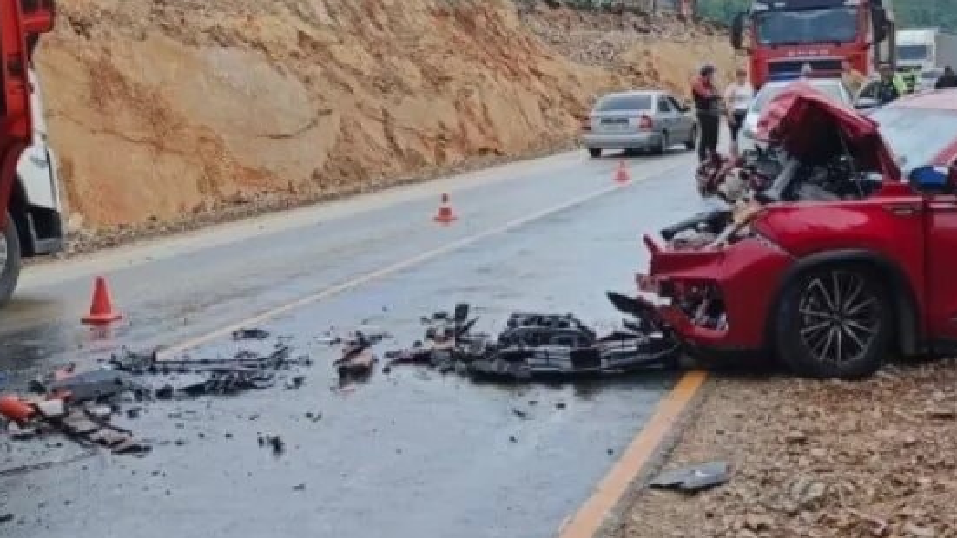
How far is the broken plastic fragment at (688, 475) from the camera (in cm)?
613.7
